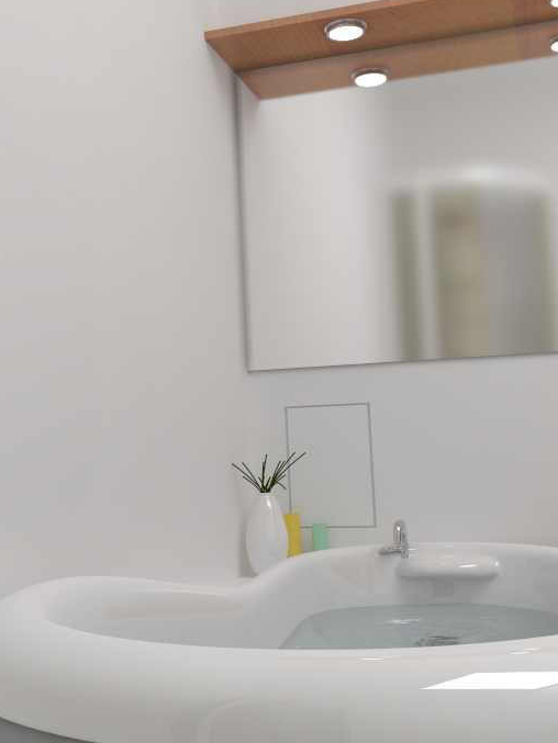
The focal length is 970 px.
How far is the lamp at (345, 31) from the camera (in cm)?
259.1
